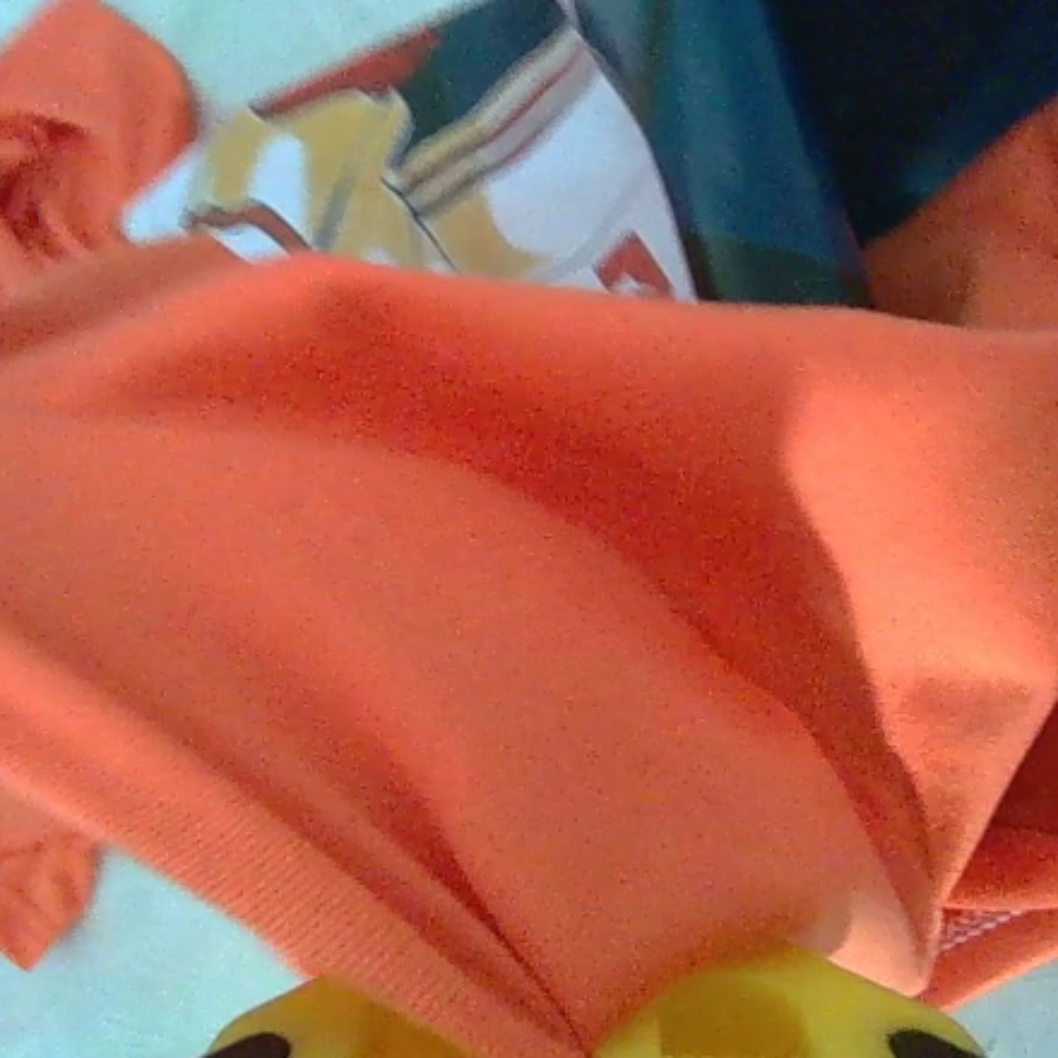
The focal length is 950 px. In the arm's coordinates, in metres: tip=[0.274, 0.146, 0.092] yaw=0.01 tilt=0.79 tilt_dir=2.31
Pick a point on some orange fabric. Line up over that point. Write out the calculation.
Orange fabric: at (547, 650)
Where the gripper would land: (818, 834)
Offset right in the image ≈ 0.002 m
Offset up in the image ≈ 0.027 m
Image right, in the arm's axes = (cos(yaw), sin(yaw)) = (cos(0.01), sin(0.01)) = (1.000, 0.010)
Image up, in the arm's axes = (-sin(yaw), cos(yaw)) = (-0.010, 1.000)
Move = offset right × image right + offset up × image up = 0.002 × (1.000, 0.010) + 0.027 × (-0.010, 1.000) = (0.002, 0.027) m
Goal = tip + move = (0.274, 0.146) + (0.002, 0.027) = (0.276, 0.173) m
Distance to move = √(0.002² + 0.027²) = 0.027 m
Lined up to begin with (within 0.02 m)? 0.027 ≥ 0.02, so no
